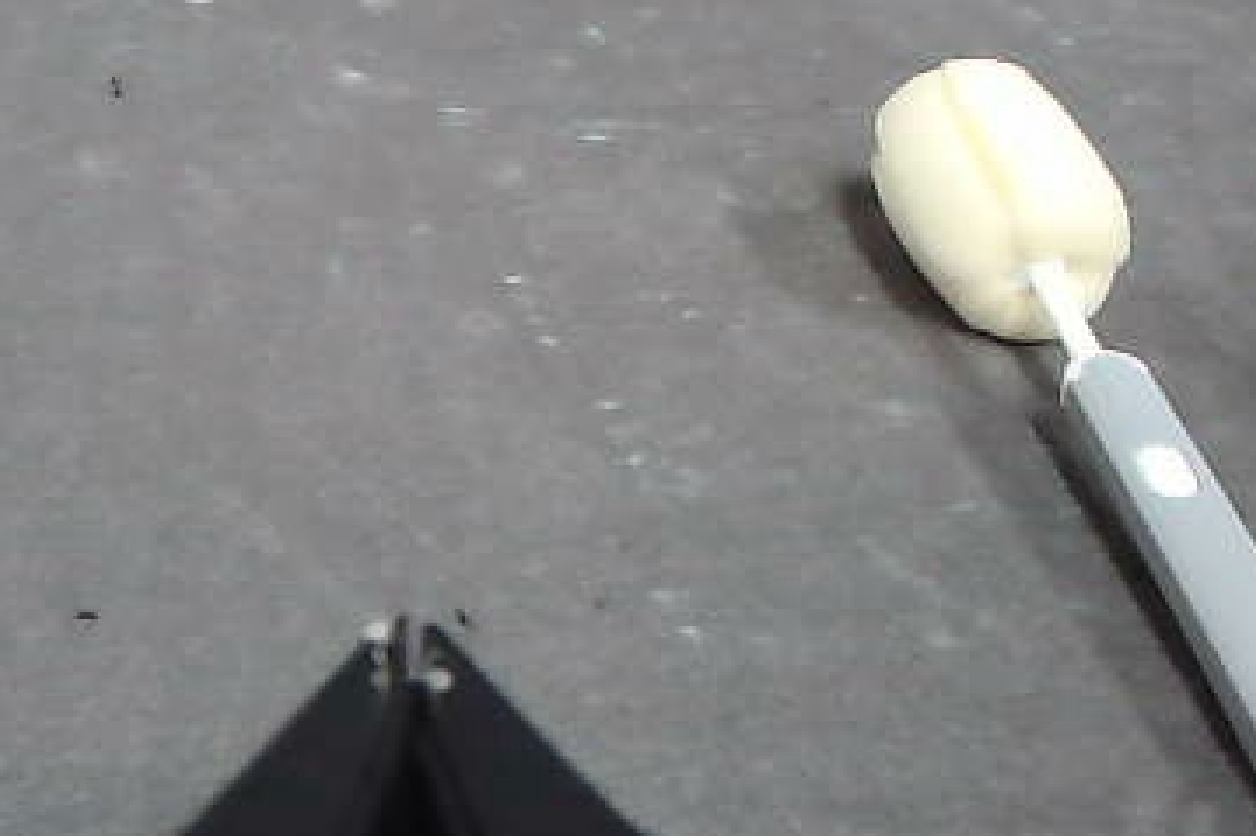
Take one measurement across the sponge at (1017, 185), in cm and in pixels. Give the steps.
Actual size ≈ 5.1 cm
Edge pixels: (911, 256), (1085, 140)
Apparent size = sqrt((1085 - 911)^2 + (256 - 140)^2) = 209 px
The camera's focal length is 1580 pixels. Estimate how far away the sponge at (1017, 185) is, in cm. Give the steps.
Distance from the camera = focal length * actual size / apparent size = 1580 * 5.1 / 209 = 38.6 cm
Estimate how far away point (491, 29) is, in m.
0.573
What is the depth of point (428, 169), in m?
0.476
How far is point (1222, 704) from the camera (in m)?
0.303
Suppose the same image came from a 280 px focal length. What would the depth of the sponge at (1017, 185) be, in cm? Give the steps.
Distance from the camera = focal length * actual size / apparent size = 280 * 5.1 / 209 = 6.8 cm
